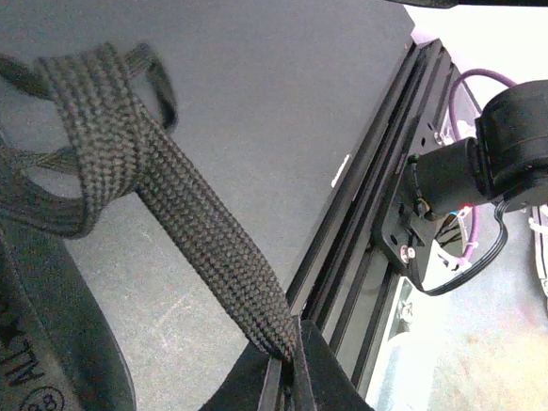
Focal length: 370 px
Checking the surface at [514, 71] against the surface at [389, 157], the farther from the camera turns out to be the surface at [514, 71].
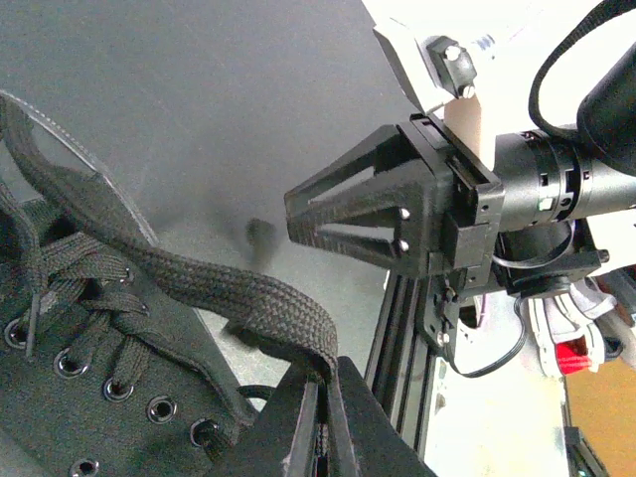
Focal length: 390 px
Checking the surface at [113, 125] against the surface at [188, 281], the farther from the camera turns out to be the surface at [113, 125].
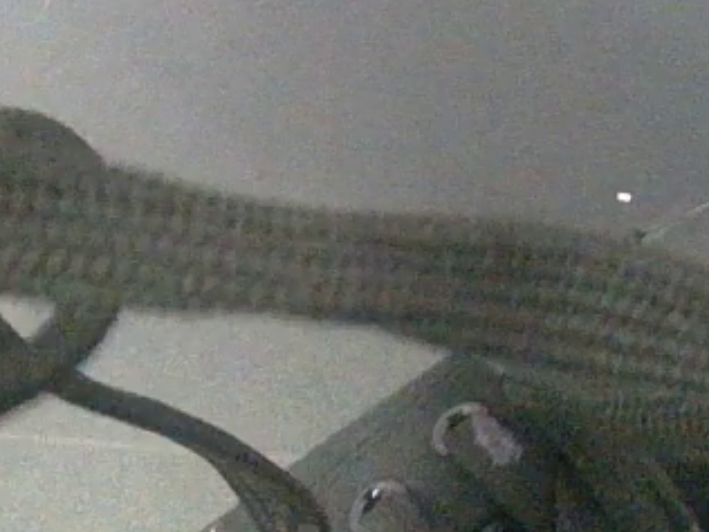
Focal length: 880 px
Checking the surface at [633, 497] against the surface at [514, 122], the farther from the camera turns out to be the surface at [514, 122].
